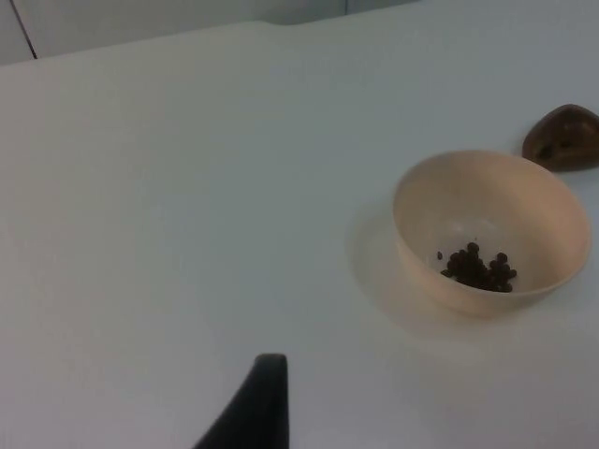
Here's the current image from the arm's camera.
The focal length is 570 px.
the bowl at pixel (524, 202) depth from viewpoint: 473 millimetres
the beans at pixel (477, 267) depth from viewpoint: 459 millimetres
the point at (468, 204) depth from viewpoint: 494 millimetres
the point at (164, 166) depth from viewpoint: 556 millimetres
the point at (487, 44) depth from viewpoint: 685 millimetres
